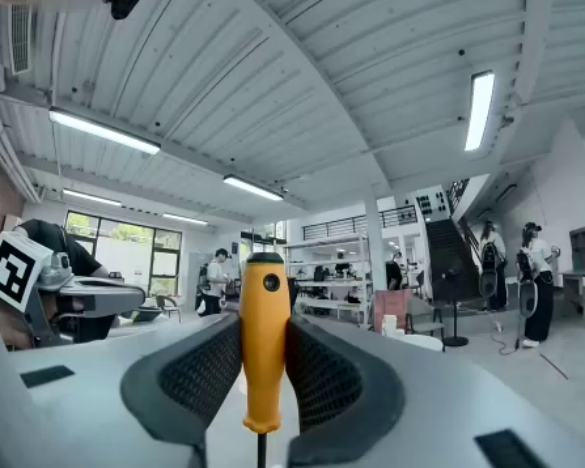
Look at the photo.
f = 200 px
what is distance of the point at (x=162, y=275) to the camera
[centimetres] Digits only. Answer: 485.9
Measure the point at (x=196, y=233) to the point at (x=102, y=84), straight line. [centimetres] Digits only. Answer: 462.0
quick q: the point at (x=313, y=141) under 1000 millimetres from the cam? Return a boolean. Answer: False
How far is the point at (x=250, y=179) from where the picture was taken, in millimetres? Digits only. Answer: 3463
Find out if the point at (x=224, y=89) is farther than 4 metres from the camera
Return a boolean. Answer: False
